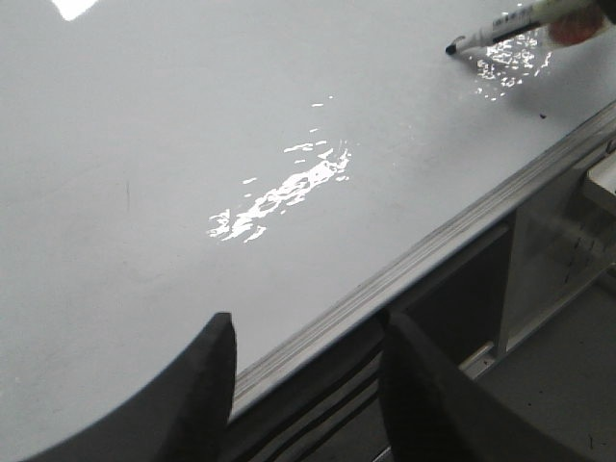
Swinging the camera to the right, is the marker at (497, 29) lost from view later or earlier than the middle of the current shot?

later

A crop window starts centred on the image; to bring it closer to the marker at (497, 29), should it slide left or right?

right

